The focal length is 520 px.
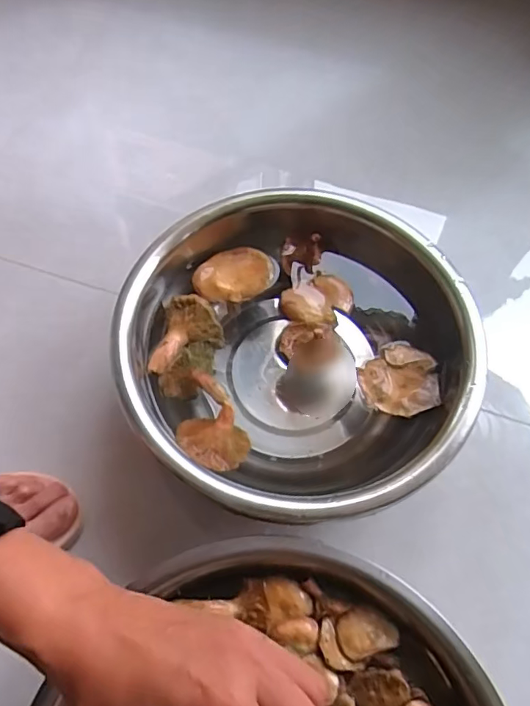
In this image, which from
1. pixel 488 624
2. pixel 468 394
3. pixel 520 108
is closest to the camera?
pixel 468 394

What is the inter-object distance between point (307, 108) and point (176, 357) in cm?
53.9

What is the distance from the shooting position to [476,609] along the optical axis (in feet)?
1.62

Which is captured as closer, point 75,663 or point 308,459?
point 75,663

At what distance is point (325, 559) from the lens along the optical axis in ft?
1.32

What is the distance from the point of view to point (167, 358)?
496 mm

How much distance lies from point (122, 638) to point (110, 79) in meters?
0.79

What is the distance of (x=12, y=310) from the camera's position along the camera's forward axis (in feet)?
2.03

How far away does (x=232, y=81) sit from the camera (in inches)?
31.93

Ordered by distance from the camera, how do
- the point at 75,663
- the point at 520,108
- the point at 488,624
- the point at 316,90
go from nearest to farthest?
the point at 75,663, the point at 488,624, the point at 316,90, the point at 520,108

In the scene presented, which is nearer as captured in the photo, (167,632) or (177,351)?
(167,632)

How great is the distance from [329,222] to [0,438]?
0.41 meters

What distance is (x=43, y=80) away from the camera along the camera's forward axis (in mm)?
830

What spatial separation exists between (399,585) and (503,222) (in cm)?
100.9

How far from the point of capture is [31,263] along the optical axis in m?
0.64

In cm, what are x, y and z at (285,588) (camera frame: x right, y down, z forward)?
(1.6, 18.7, 41.6)

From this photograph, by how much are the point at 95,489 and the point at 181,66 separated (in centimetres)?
63.6

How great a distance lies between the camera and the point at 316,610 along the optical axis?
407 mm

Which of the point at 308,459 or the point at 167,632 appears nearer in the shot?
the point at 167,632

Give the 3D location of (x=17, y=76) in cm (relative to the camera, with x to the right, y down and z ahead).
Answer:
(-39.5, -44.2, 83.7)

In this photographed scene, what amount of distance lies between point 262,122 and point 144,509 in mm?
616

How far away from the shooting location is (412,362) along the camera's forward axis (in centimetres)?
50.2

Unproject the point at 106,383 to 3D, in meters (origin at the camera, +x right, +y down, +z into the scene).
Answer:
(-0.172, 0.033, 0.565)
